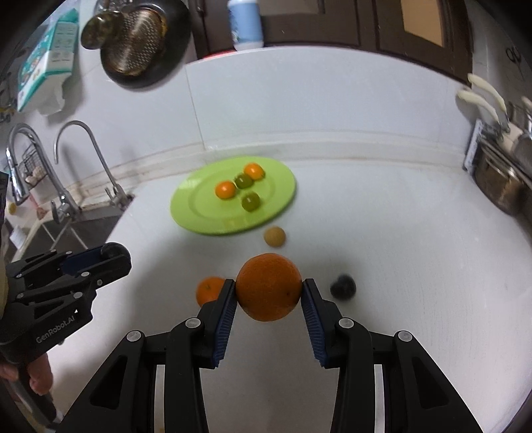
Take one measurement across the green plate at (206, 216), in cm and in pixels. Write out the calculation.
Real size ≈ 21.6 cm
Opposite edges: (170, 213), (295, 178)
Apparent size = sqrt((295 - 170)^2 + (213 - 178)^2) = 130 px
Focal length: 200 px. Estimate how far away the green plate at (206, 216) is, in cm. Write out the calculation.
Depth = focal length * real size / apparent size = 200 * 21.6 / 130 = 33.2 cm
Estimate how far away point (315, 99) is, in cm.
33.7
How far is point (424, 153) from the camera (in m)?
0.373
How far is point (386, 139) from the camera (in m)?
0.374
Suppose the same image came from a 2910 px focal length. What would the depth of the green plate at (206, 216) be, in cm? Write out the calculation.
Depth = focal length * real size / apparent size = 2910 * 21.6 / 130 = 483.5 cm
